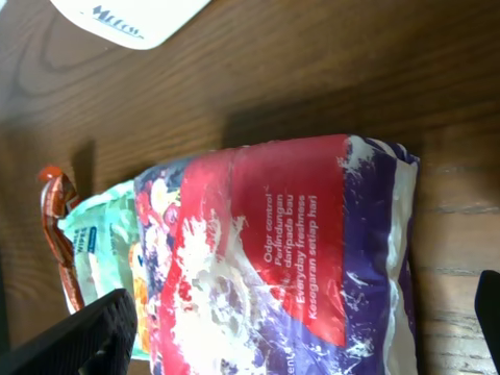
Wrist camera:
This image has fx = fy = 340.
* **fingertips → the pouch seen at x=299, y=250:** 1.9cm
